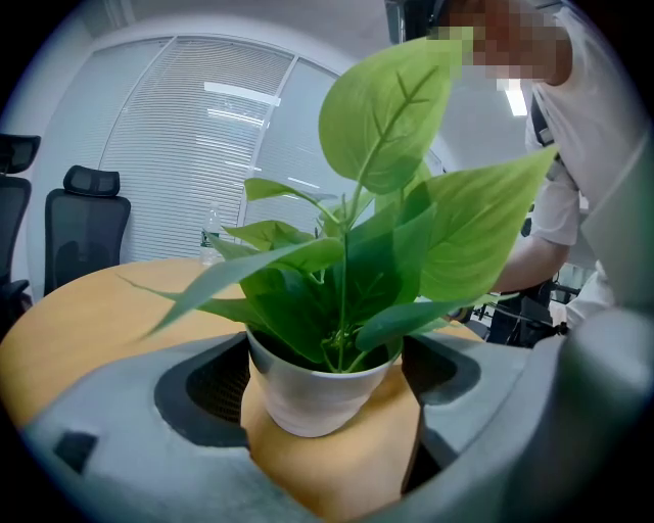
Give the depth of pixel (316, 190) relative to the camera. [inches] Roughly is fine. Number only. Answer: 41
Please compute the straight-line distance between pixel (252, 219) and pixel (317, 143). [inches] Roughly is fine. Number only. Answer: 28
Is pixel (317, 143) less than 17 inches out from the lens? Answer: No.
Which is farther out, pixel (295, 207) or pixel (433, 154)? Answer: pixel (433, 154)
What's the length of the vector from pixel (316, 190) to pixel (291, 185) (inches)? Roughly is fine. Number only. Answer: 7
Please tell me the depth of pixel (291, 185) as seen from the camera. [inches] Roughly is fine. Number only. Answer: 37
